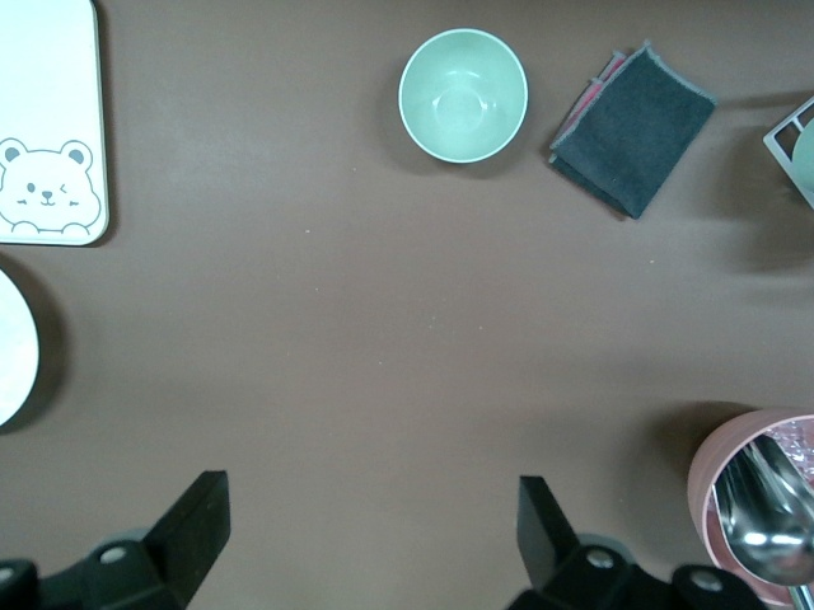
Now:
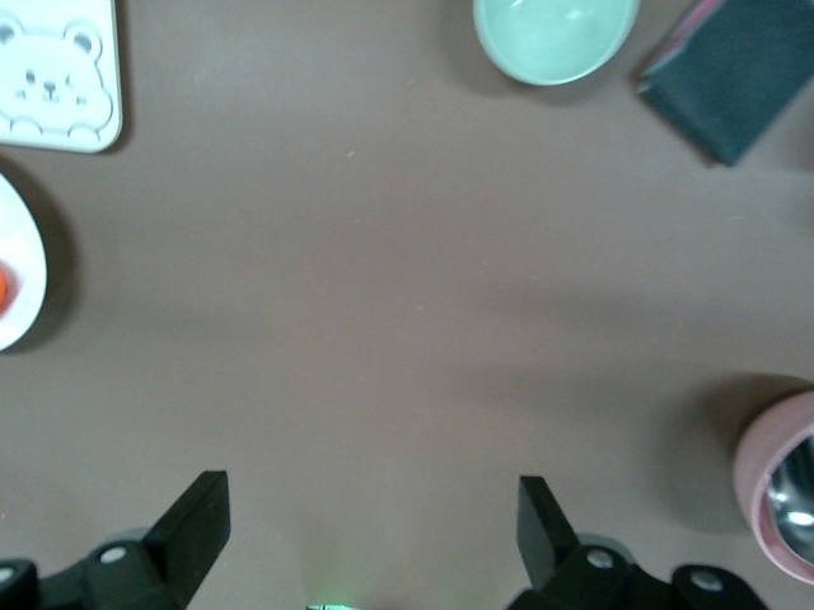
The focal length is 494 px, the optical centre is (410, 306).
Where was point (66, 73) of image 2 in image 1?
[62, 181]
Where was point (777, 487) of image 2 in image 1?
[729, 509]
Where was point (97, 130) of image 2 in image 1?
[86, 226]
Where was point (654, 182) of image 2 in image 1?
[574, 236]
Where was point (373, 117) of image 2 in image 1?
[325, 199]
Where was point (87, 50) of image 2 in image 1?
[80, 161]
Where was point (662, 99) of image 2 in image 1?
[568, 167]
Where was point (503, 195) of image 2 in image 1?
[443, 257]
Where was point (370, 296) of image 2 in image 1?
[334, 356]
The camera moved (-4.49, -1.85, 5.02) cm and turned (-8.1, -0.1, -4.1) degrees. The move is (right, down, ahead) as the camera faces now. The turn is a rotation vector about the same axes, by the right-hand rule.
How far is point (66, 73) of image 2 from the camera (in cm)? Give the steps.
Same point in image 1: (62, 181)
Lens distortion: small
With the camera's turn undone = (62, 181) rotated by (8.1, 0.1, 4.1) degrees = (58, 77)
Disparity in x = 58 − 66 = -8 px, too small to triangulate
Estimated depth ≈ 45.2 cm
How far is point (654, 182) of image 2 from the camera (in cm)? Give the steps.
Same point in image 1: (574, 236)
Lens distortion: small
With the camera's turn undone = (574, 236) rotated by (8.1, 0.1, 4.1) degrees = (587, 175)
Disparity in x = 587 − 654 = -67 px
Pixels from centre = 587 − 410 = 177 px
Depth = (focal length × move right − pixels from centre × move ahead) / disparity = (494 × (-4.49) − 177 × 5.02) / (-67) = (-2218.06 − 888.54) / (-67) = -3106.6 / (-67) = 46.4 cm
